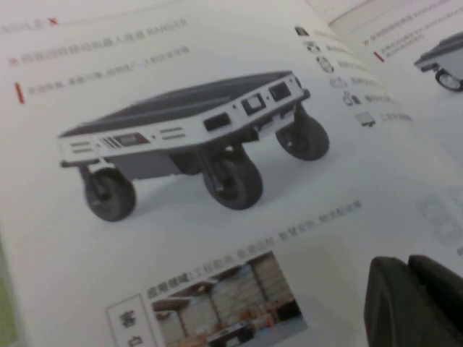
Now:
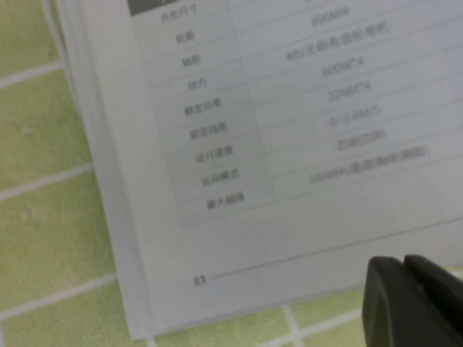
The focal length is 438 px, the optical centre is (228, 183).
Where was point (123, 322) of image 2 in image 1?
out of view
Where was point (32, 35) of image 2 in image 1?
out of view
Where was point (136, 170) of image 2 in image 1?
out of view
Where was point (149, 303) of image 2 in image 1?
out of view
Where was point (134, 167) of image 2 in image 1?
out of view
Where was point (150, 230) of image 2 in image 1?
out of view
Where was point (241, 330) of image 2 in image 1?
out of view
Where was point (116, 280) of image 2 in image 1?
out of view
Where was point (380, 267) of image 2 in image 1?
on the gripper
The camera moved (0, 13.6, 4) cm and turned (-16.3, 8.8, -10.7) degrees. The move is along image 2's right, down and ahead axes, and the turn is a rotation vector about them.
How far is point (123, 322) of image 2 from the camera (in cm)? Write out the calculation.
In image 1: out of view, so can't triangulate
Depth ≈ 16.8 cm
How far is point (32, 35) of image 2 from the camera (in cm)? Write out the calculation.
In image 1: out of view, so can't triangulate
Depth ≈ 18.4 cm
